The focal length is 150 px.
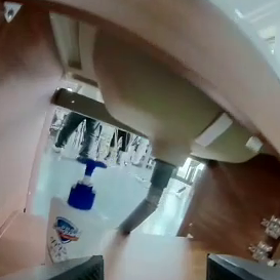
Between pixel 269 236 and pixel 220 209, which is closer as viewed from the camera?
pixel 269 236

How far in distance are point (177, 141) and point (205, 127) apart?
0.054 meters

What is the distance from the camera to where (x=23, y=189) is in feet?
1.022

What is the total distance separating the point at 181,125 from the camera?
0.229m

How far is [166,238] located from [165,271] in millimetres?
146

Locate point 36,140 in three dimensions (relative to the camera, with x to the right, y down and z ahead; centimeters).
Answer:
(-24.7, -1.0, 34.5)

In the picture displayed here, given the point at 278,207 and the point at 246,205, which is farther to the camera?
the point at 246,205

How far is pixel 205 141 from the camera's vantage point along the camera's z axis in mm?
238

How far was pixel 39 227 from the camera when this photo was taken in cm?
27.4

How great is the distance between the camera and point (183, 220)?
56.8 centimetres

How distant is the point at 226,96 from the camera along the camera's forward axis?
0.114 m

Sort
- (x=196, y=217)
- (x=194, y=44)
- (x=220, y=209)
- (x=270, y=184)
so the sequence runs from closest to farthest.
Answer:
(x=194, y=44) < (x=270, y=184) < (x=220, y=209) < (x=196, y=217)

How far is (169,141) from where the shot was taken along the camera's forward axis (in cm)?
27.0

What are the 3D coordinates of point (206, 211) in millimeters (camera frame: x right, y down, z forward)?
(240, 251, 482)

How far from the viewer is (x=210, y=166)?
0.562 m

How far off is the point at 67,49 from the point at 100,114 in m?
0.179

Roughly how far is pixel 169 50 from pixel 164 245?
0.413 metres
